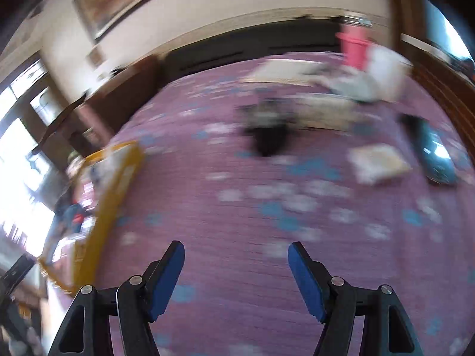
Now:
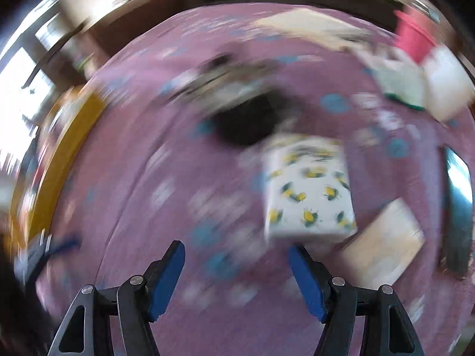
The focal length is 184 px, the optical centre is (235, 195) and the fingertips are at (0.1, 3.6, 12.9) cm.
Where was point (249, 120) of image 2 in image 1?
[279, 134]
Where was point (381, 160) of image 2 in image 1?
[356, 139]
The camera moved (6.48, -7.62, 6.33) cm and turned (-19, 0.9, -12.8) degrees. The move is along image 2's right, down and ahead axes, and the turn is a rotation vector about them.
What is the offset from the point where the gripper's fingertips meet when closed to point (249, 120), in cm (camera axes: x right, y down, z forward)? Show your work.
Same point in image 1: (279, 134)
Lens distortion: too large to triangulate
Depth by eye ≈ 12.1 cm
Right of the camera ≈ 1.0 cm
Down from the camera ≈ -5.2 cm
From the fingertips = (right, down, depth) - fingertips = (1.0, -5.2, 12.1) - (0.1, 3.6, 12.9) = (0.9, -8.8, -0.8) cm
Would closing now pinch that exact spot? no
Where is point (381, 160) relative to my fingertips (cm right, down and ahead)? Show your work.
Same point in image 1: (356, 139)
Lens distortion: large, but it has little effect on this depth
Corrected for the turn = (356, 139) rotated by (19, -0.9, 12.8) degrees = (387, 98)
Disparity in y = 98 - 160 = -62 px
Pixels from centre = 98 - 195 = -97 px
Depth = (focal length × move down - pixels from centre × move ahead) / disparity = (184 × (-7.62) - (-97) × 6.33) / (-62) = (-1402.08 - (-614.01)) / (-62) = -788.07 / (-62) = 12.7 cm
Right of the camera ≈ 13.3 cm
Down from the camera ≈ -3.2 cm
From the fingertips = (right, down, depth) - fingertips = (13.3, -3.2, 12.7) - (0.1, 3.6, 12.9) = (13.2, -6.8, -0.2) cm
Would closing now pinch that exact spot? no
